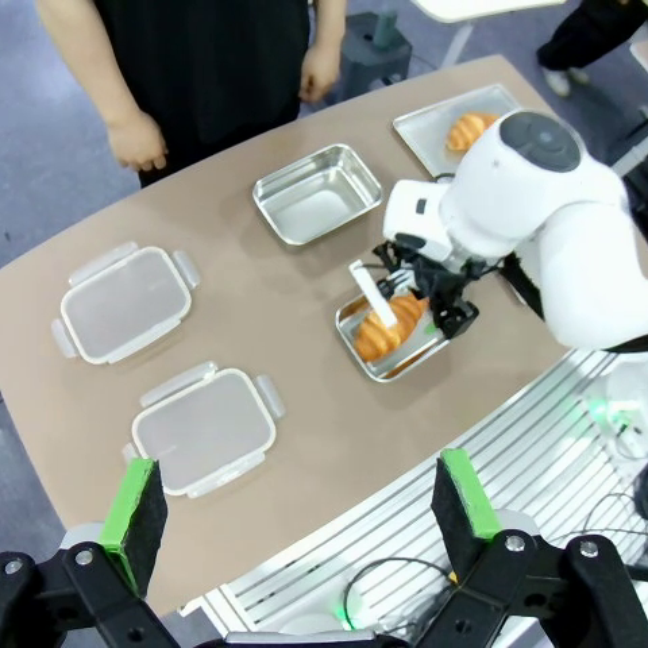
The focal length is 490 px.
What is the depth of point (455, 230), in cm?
42.8
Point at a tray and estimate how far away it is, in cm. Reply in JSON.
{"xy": [328, 188], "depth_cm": 79.4}
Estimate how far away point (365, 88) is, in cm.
159.3
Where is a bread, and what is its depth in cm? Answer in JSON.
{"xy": [375, 340], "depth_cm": 69.2}
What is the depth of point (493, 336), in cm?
75.6
